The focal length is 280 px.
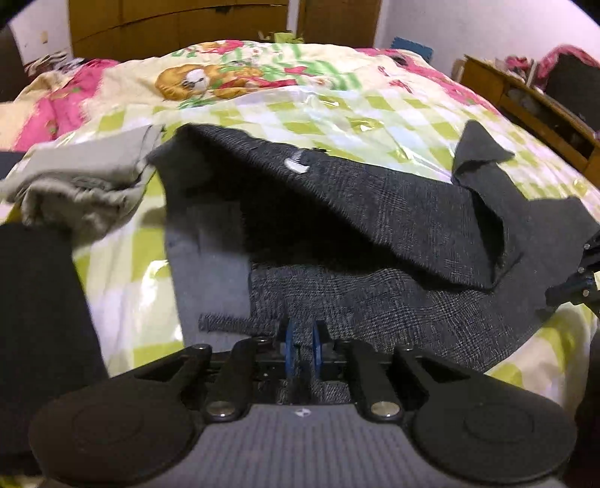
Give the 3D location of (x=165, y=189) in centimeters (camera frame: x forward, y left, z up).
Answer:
(22.8, 12.5, 6.2)

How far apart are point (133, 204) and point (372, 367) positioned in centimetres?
25.1

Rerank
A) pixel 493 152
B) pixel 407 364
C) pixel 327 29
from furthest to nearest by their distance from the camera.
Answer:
pixel 327 29 > pixel 493 152 > pixel 407 364

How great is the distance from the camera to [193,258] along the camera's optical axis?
215 mm

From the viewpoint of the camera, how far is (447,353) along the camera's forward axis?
0.179 meters

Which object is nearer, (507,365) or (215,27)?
(507,365)

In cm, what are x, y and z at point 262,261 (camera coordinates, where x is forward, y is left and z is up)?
(21.8, 3.0, -0.4)

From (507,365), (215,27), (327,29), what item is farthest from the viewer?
(327,29)

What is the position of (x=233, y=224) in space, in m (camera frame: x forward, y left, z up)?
(0.232, 0.058, 0.028)

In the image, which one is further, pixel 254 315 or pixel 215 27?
pixel 215 27

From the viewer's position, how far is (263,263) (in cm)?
21.7

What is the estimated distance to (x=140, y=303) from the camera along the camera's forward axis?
18.7 cm

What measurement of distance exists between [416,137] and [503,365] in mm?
382

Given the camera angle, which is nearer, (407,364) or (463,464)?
(463,464)

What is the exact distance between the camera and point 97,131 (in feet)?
1.108

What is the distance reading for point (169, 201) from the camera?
0.771ft

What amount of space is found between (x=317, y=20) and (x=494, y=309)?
287.1 centimetres

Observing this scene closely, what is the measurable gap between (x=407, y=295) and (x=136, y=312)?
21.1 cm

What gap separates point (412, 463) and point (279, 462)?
0.090 ft

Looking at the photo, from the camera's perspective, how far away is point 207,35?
1.439 metres

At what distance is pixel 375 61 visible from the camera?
78.3 cm

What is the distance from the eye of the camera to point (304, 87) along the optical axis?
0.501 meters

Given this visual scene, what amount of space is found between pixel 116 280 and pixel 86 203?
0.270 ft
